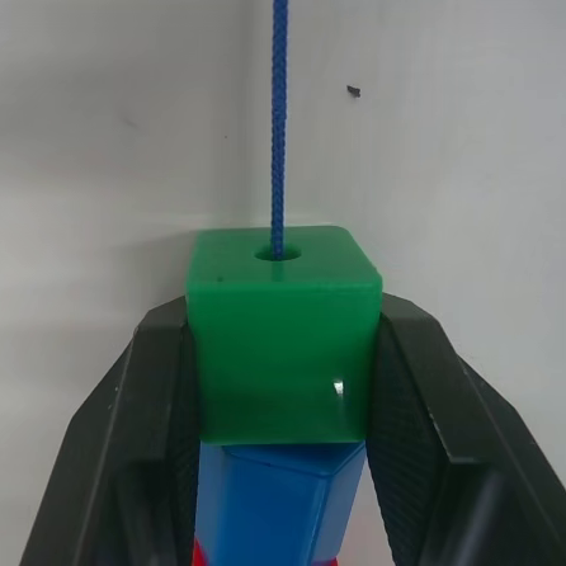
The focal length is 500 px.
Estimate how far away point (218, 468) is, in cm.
9.0
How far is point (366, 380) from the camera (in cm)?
7.9
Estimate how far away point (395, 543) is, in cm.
7.2
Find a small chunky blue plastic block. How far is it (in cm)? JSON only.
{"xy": [276, 503], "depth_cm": 8.9}
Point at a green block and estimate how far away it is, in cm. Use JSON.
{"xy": [284, 330], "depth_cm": 7.6}
